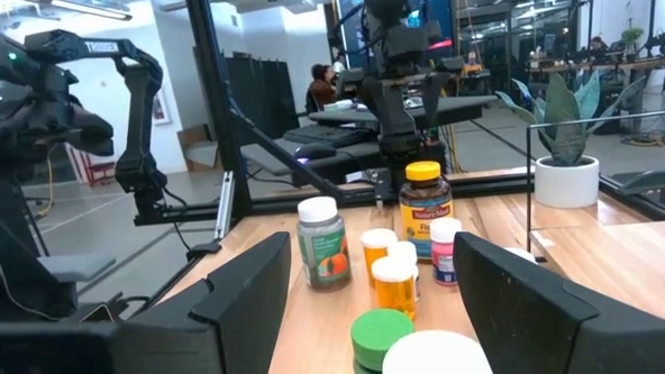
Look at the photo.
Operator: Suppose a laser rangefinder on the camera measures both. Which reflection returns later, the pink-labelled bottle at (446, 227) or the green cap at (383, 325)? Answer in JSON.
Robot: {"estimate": "the pink-labelled bottle"}
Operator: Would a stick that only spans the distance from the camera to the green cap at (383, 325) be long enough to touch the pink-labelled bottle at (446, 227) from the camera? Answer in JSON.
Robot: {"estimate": "no"}
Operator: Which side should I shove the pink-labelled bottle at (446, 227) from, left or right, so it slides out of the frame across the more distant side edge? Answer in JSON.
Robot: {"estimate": "right"}
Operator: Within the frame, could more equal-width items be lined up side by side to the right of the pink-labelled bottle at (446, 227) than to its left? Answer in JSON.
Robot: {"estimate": "no"}
